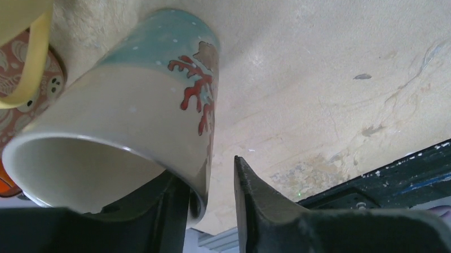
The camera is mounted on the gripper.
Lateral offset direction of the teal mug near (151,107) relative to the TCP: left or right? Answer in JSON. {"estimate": "left"}
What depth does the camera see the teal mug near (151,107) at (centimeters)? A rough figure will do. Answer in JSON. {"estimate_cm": 10}
